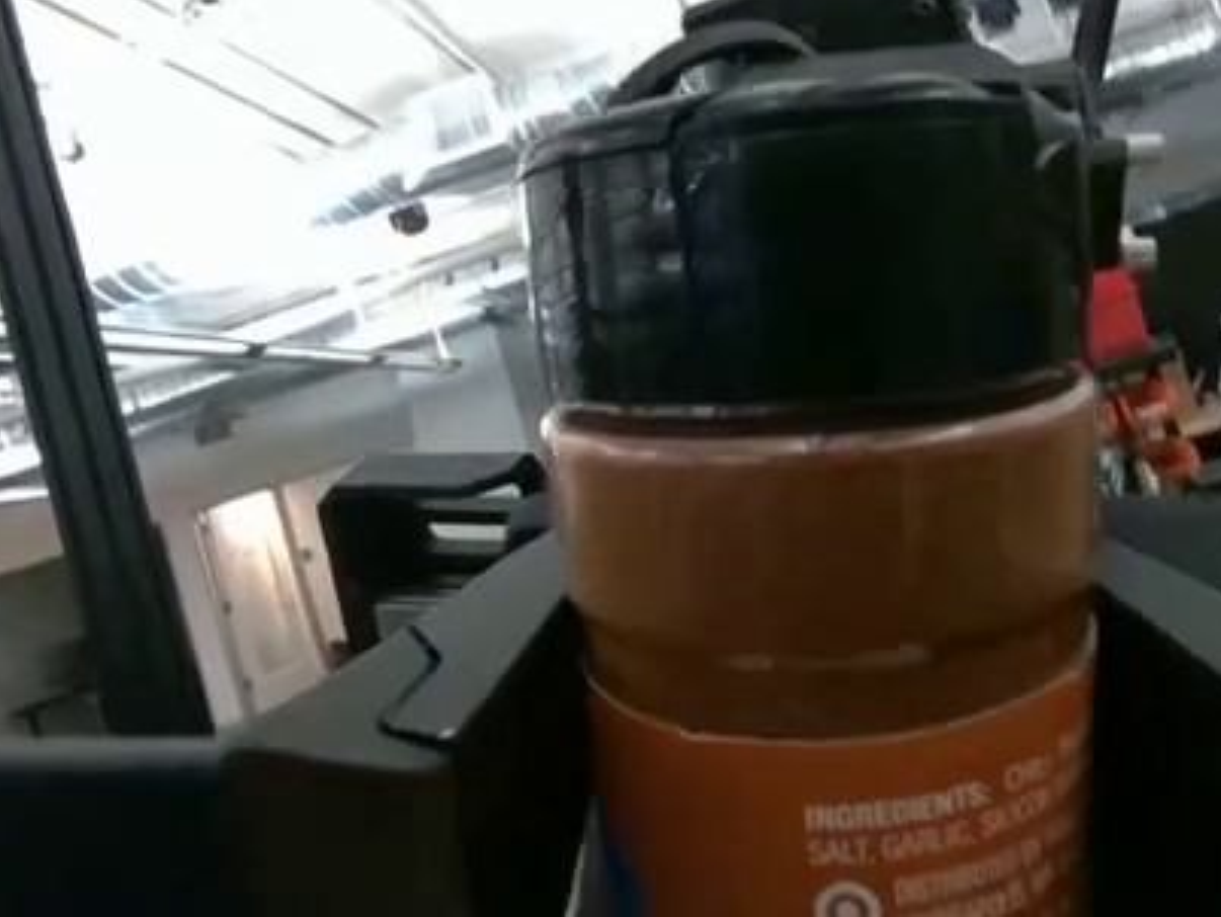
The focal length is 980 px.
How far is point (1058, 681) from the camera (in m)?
0.071
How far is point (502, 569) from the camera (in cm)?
8.6
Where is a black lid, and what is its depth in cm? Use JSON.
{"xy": [803, 259], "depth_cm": 6.3}
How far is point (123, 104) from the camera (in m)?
3.346
